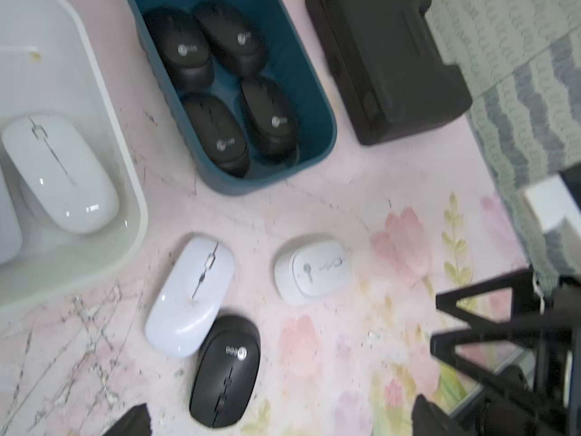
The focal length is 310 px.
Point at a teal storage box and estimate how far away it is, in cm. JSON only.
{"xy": [257, 2], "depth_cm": 36.9}
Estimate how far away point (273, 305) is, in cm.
34.4
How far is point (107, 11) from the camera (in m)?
0.34
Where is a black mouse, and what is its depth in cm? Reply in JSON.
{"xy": [230, 352], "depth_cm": 28.7}
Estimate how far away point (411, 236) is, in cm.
44.3
